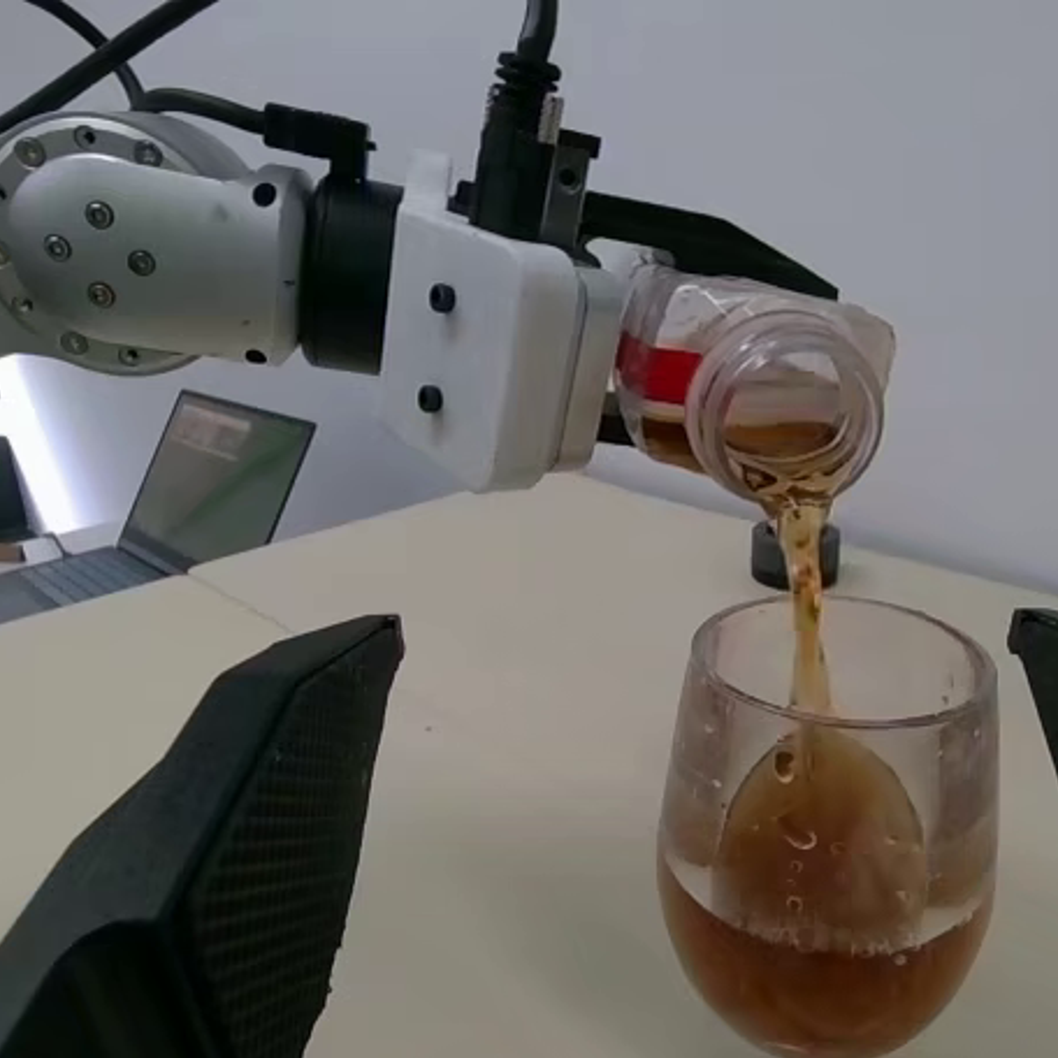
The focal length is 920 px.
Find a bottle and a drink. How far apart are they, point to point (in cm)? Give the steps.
Bottle: at (750, 383), depth ≈ 16.6 cm
Drink: at (827, 998), depth ≈ 16.6 cm
Offset in the image plane ≈ 11.3 cm
Depth offset = 16.6 - 16.6 = 0.0 cm
Straight-line distance = √(offset in the image plane² + depth offset²) = √(11.3² + 0.0²) = 11.3 cm
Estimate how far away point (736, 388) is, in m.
0.167
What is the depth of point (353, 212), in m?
0.213
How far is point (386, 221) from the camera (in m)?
0.214
